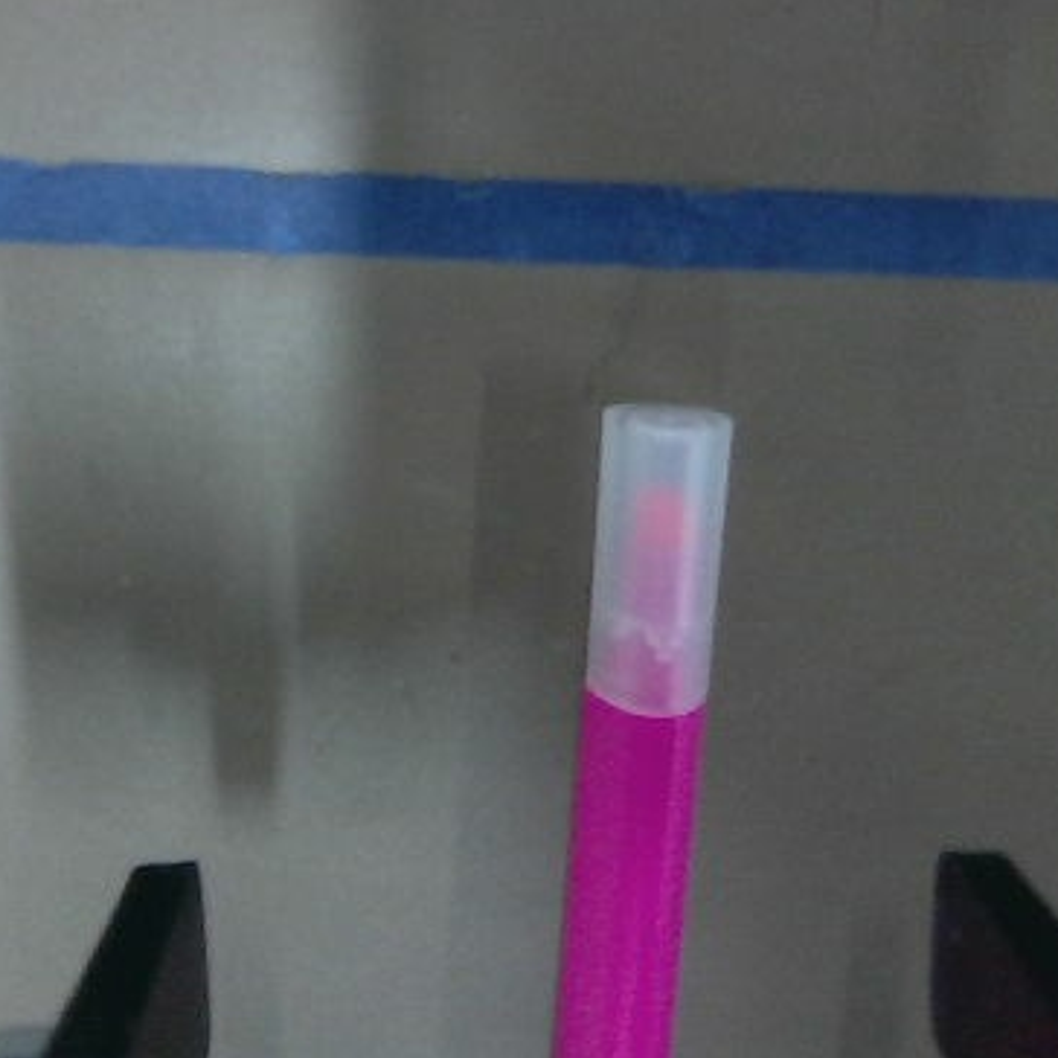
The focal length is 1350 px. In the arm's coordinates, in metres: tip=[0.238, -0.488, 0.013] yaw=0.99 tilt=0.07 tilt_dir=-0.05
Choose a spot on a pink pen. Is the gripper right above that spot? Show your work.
Pink pen: at (661, 454)
Spot straight below the gripper: (545, 817)
Gap right in the picture ≈ 0.014 m
Gap up in the picture ≈ 0.051 m
Picture right, in the arm's axes = (cos(yaw), sin(yaw)) = (cos(0.99), sin(0.99)) = (0.549, 0.836)
Picture up, in the arm's axes = (-sin(yaw), cos(yaw)) = (-0.836, 0.549)
Move = gap right × picture right + gap up × picture up = 0.014 × (0.549, 0.836) + 0.051 × (-0.836, 0.549) = (-0.035, 0.040) m
Target = tip + move = (0.238, -0.488) + (-0.035, 0.040) = (0.203, -0.448) m
Distance to move = √((-0.035)² + 0.040²) = 0.053 m
Lined up (within 0.02 m)? 0.053 ≥ 0.02, so no
